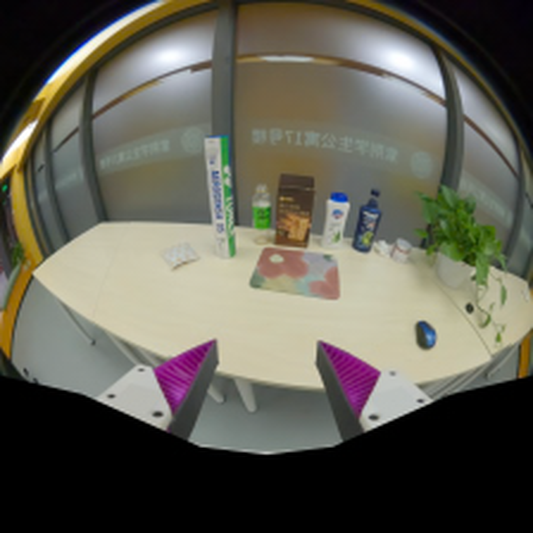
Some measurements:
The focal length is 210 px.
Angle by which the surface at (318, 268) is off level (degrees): 1
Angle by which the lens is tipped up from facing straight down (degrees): 51
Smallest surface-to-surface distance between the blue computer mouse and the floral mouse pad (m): 0.243
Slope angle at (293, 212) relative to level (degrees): 89
